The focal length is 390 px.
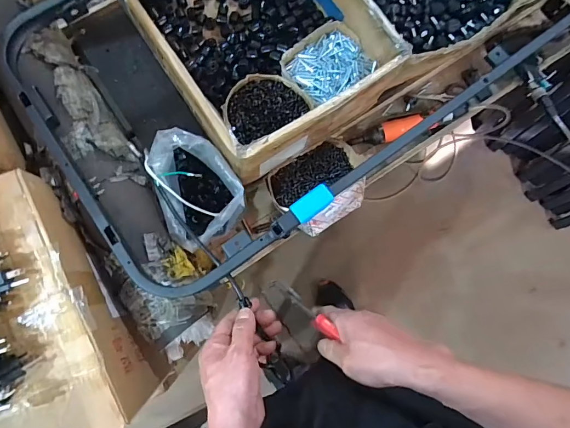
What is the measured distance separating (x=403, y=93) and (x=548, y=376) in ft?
4.24

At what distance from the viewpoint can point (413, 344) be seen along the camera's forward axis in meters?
0.45

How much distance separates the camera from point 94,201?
0.51 meters

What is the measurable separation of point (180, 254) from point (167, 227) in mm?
49

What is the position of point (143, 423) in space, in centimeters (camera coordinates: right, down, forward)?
(-51.5, 75.5, 143.2)

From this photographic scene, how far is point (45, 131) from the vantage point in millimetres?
518

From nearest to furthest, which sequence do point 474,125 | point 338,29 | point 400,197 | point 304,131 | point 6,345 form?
point 6,345 → point 304,131 → point 338,29 → point 400,197 → point 474,125

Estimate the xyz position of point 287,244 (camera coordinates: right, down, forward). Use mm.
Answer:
(7, 108, 1422)

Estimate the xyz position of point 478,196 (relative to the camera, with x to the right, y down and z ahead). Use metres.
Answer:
(0.779, -0.076, 1.609)

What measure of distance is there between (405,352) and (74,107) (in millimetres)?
553

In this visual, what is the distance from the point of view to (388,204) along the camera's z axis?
4.750ft

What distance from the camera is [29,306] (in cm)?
45.5

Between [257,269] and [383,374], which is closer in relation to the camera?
[383,374]

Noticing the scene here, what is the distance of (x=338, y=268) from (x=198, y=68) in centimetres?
93.3

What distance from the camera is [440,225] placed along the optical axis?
1618 millimetres

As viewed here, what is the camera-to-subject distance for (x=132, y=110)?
0.78 metres

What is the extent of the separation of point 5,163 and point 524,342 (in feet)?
5.63

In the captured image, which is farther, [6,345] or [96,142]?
[96,142]

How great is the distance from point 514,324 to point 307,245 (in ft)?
2.76

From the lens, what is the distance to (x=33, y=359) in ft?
1.47

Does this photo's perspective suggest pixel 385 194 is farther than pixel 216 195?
Yes

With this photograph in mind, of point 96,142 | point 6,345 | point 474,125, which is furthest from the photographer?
point 474,125

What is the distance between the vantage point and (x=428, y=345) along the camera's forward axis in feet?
1.48
